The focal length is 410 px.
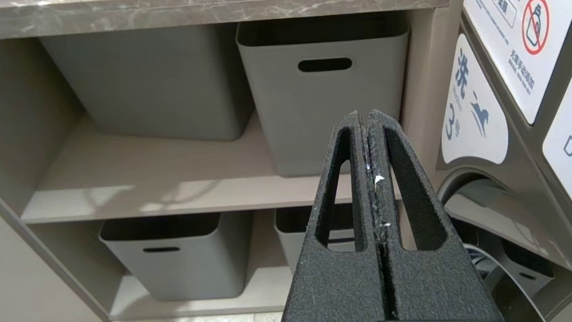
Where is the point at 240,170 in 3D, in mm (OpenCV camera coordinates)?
(-87, 17, 824)

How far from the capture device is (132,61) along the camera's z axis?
755mm

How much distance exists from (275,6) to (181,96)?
0.41m

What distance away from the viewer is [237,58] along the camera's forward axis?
0.78 meters

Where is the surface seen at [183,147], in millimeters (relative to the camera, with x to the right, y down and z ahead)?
(-212, -30, 889)

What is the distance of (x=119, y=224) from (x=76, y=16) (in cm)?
56.8

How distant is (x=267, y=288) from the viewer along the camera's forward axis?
42.46 inches

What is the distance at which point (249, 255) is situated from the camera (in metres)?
1.15

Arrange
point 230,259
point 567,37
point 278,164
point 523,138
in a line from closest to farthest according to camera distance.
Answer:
point 567,37 < point 523,138 < point 278,164 < point 230,259

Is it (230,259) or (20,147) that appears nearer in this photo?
(20,147)

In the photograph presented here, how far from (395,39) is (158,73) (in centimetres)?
43.5

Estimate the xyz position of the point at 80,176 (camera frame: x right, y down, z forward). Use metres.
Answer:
(-0.407, 0.029, 0.871)

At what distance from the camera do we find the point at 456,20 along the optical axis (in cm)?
42.4

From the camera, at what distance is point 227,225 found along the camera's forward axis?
36.40 inches

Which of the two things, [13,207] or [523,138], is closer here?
[523,138]

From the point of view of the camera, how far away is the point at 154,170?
855 mm

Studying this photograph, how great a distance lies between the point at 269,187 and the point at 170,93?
25.7 cm

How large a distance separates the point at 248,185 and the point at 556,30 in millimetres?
647

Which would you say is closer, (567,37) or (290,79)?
(567,37)

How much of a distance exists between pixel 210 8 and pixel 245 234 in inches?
29.20

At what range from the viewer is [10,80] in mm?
795

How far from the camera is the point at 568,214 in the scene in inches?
8.01

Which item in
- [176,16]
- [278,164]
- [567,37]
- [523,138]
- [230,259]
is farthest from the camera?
[230,259]
